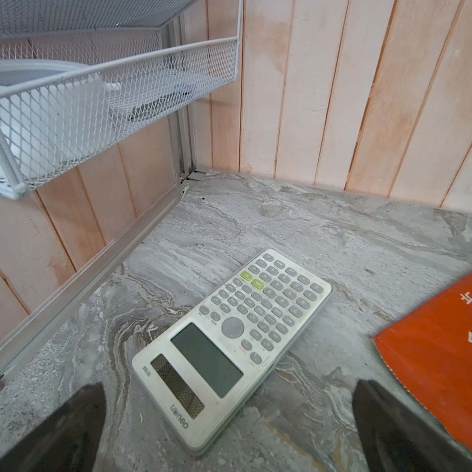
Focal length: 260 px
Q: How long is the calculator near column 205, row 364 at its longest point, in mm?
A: 160 millimeters
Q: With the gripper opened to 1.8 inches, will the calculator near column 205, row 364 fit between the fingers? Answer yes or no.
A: no
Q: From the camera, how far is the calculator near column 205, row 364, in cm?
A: 18.6 centimeters
